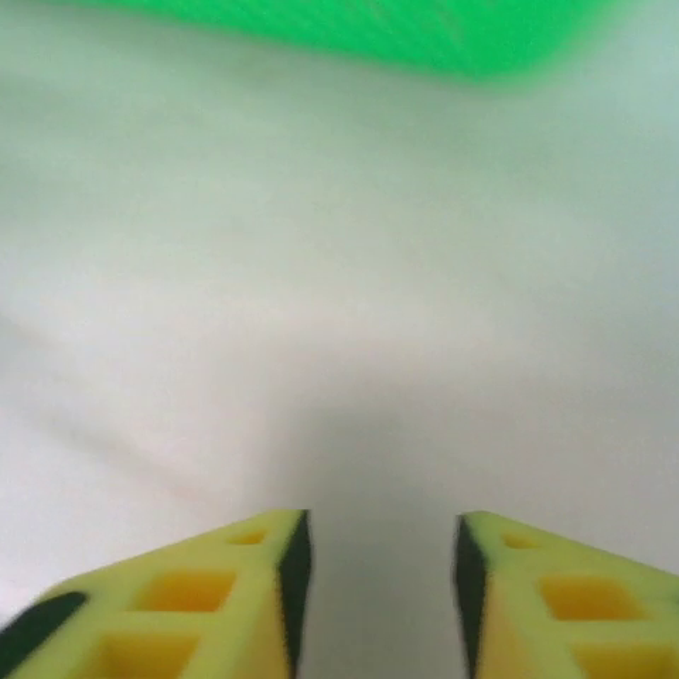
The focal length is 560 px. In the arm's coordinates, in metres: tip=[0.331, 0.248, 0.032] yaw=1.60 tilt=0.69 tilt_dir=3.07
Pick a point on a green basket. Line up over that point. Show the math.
Green basket: pixel (456, 36)
Spot straight below the gripper: (376, 526)
Error right in the picture ≈ 0.014 m
Error up in the picture ≈ 0.096 m
Picture right, in the arm's axes = (cos(yaw), sin(yaw)) = (cos(1.60), sin(1.60)) = (-0.029, 1.000)
Picture up, in the arm's axes = (-sin(yaw), cos(yaw)) = (-1.000, -0.029)
Move = error right × picture right + error up × picture up = 0.014 × (-0.029, 1.000) + 0.096 × (-1.000, -0.029) = (-0.096, 0.011) m
Goal = tip + move = (0.331, 0.248) + (-0.096, 0.011) = (0.235, 0.259) m
Length of the move = √((-0.096)² + 0.011²) = 0.097 m
Lined up before the move (within 0.02 m)? 0.097 ≥ 0.02, so no
